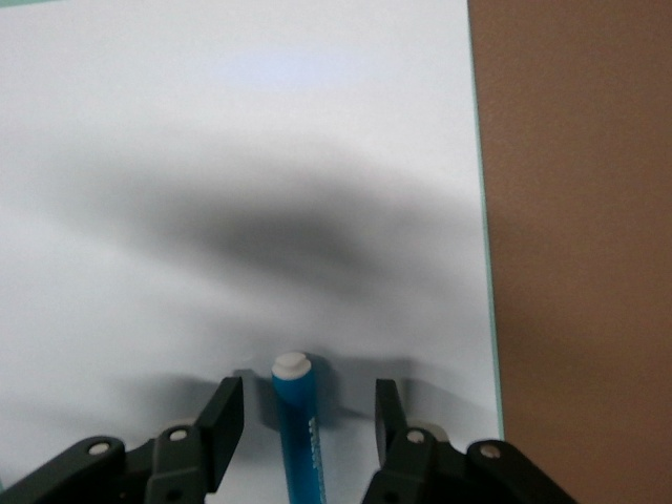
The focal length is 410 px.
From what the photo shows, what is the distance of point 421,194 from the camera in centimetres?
15.4

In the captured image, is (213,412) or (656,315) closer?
(213,412)

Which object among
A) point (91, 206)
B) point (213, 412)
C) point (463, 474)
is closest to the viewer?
point (463, 474)

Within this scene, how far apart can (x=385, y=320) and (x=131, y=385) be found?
10.7 cm

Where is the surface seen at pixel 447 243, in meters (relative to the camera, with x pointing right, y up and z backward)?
(0.043, 0.004, -0.158)

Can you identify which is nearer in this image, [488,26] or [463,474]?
[463,474]

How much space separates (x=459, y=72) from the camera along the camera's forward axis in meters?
0.147

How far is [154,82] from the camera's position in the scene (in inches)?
5.64

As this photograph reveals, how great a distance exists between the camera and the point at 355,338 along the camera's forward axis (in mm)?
164

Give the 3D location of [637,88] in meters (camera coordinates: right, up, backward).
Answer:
(0.113, 0.062, -0.151)

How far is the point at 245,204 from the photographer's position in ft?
0.500

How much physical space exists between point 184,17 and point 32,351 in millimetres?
141

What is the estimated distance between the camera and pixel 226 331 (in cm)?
16.1

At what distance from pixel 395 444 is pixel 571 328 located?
102mm

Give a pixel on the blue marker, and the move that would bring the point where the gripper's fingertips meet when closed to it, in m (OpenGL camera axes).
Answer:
[299,421], offset (-0.004, -0.005, 0.007)

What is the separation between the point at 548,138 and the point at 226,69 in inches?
4.81

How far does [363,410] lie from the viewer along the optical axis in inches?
6.70

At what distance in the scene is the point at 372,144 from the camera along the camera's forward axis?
15.0 centimetres
